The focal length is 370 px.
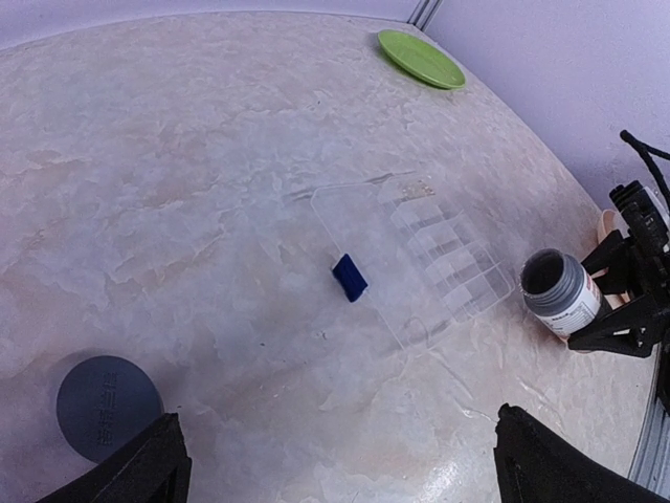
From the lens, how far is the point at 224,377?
179mm

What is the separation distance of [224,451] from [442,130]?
392 millimetres

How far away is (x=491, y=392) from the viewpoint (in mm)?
235

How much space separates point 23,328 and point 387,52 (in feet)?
1.650

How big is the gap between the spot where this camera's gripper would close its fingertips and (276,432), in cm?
9.4

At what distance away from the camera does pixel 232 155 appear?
0.867 ft

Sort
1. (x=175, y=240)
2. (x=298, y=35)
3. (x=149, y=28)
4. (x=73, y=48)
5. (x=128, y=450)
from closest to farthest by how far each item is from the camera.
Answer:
1. (x=128, y=450)
2. (x=175, y=240)
3. (x=73, y=48)
4. (x=149, y=28)
5. (x=298, y=35)

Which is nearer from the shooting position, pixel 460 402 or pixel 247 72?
pixel 460 402

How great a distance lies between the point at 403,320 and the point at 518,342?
11.2 cm

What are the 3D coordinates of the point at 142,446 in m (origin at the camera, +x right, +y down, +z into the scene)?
(-0.046, 0.047, 0.072)

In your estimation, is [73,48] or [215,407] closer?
[215,407]

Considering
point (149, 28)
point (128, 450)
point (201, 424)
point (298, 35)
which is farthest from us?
point (298, 35)

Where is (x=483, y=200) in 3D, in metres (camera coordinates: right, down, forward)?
(0.152, -0.053, 0.360)

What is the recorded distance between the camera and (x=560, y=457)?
62 mm

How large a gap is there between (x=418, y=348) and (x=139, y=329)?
16.9cm

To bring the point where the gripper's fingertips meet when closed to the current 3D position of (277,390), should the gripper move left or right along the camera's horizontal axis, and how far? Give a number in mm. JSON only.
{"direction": "left", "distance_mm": 32}

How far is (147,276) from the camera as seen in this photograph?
0.191 meters

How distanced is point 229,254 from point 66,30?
0.368 m

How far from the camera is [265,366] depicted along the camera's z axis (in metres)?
0.191

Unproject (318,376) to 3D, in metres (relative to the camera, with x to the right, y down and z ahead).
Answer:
(-0.010, 0.069, 0.198)

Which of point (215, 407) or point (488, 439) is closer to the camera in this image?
point (215, 407)

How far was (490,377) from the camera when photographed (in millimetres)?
241

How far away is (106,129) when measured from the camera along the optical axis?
23.2 cm

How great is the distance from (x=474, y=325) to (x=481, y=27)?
0.643 meters

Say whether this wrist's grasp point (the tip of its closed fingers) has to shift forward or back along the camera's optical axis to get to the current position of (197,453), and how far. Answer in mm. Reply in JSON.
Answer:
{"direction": "forward", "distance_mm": 58}

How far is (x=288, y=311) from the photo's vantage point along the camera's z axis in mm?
214

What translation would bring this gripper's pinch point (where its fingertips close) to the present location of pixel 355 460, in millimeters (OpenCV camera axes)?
(9, 62, 84)
